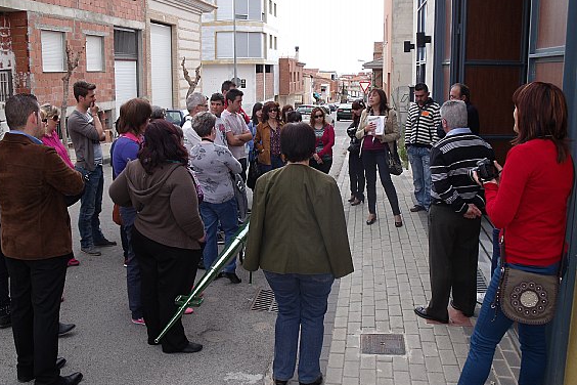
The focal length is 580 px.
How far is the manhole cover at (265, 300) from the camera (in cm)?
574.6
